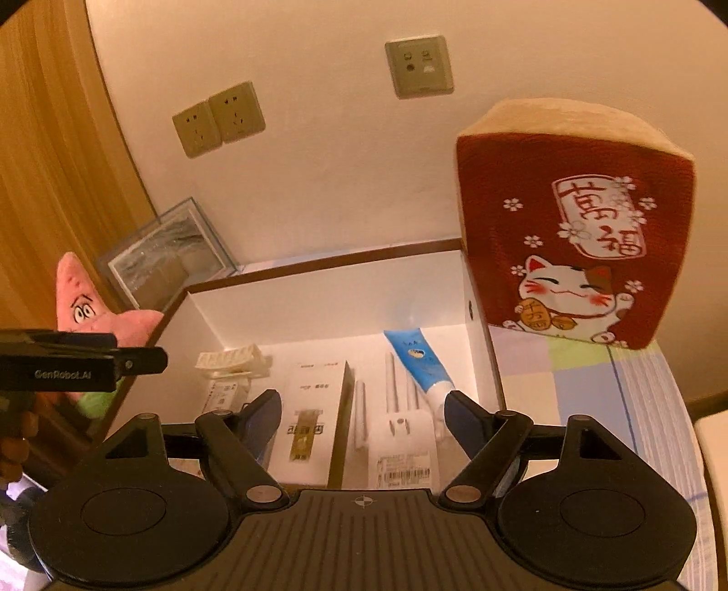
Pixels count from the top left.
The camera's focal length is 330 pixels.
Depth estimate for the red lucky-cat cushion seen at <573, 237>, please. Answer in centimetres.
26.5 centimetres
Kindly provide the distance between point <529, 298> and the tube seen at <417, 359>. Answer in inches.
5.5 inches
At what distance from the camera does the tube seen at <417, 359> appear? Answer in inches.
13.6 inches
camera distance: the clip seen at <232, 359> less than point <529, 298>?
no
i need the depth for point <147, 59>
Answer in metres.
0.387 metres
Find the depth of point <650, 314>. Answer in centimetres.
25.8 centimetres
